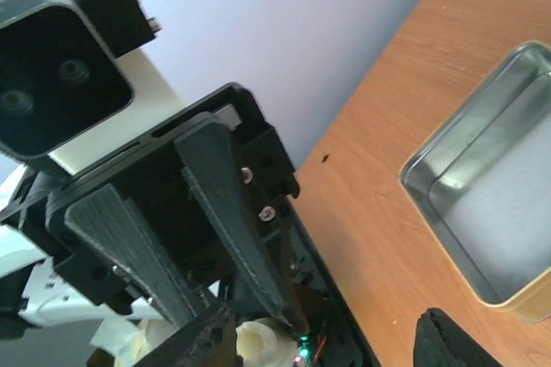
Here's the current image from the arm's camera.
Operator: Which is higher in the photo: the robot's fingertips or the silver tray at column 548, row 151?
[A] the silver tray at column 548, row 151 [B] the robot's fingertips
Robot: [A]
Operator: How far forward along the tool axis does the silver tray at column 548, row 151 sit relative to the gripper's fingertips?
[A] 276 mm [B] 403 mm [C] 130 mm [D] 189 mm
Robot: [A]
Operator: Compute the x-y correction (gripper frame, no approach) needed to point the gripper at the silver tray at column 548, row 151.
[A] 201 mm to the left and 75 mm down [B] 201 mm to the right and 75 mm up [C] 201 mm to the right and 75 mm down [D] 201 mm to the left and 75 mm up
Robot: [C]
